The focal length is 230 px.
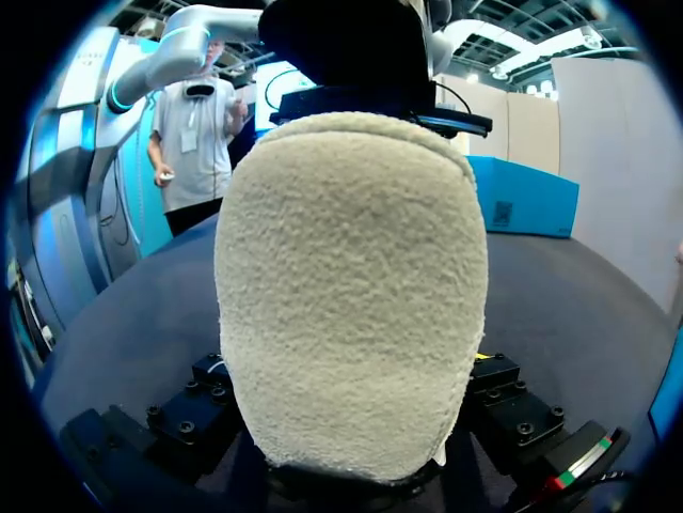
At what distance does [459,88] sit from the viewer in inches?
62.93

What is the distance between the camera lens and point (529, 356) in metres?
0.121

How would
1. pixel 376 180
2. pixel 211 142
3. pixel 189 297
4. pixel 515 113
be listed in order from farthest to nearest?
1. pixel 515 113
2. pixel 211 142
3. pixel 189 297
4. pixel 376 180

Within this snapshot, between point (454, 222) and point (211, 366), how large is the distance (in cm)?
9.4

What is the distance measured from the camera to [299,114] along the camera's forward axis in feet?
0.381

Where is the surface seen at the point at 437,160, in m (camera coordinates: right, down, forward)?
(0.018, -0.023, 0.046)

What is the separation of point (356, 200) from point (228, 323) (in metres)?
0.044

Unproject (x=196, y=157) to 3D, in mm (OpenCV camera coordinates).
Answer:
(-723, -475, 744)

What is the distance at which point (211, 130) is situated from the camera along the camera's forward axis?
29.16 inches

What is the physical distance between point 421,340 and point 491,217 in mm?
406

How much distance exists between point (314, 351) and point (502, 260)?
307 mm

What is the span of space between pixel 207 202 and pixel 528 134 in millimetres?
2728

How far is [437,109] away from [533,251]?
0.330 m

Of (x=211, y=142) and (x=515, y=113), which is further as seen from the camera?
(x=515, y=113)

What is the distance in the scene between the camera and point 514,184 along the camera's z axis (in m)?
0.326

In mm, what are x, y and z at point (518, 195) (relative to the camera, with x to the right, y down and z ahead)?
(309, -130, 335)

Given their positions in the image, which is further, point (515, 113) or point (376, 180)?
point (515, 113)

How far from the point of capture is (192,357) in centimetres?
12.3

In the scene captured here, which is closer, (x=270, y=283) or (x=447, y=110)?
(x=270, y=283)

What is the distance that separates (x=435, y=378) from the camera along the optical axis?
0.046 metres

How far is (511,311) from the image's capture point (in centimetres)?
17.0

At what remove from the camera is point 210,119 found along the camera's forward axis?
0.711 metres

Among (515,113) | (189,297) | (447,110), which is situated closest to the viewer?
(447,110)
